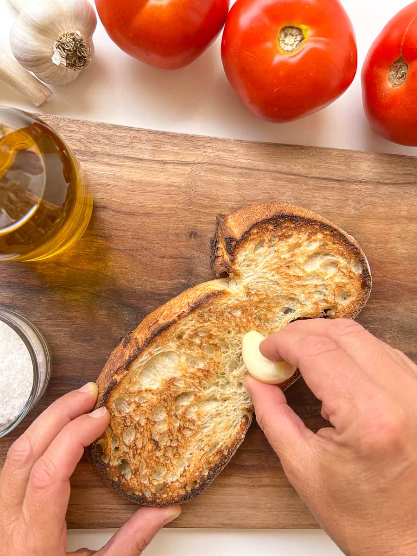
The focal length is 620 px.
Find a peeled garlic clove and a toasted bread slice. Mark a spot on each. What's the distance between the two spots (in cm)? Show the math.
Peeled garlic clove: pixel (262, 362), depth ≈ 31.3 cm
Toasted bread slice: pixel (205, 349), depth ≈ 32.9 cm
Difference across the image ≈ 3.0 cm
Depth difference = 32.9 − 31.3 = 1.6 cm
Total distance = √(difference across the image² + depth difference²) = √(3.0² + 1.6²) = 3.4 cm
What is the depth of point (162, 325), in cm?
31.6
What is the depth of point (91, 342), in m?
0.35
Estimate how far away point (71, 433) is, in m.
0.31
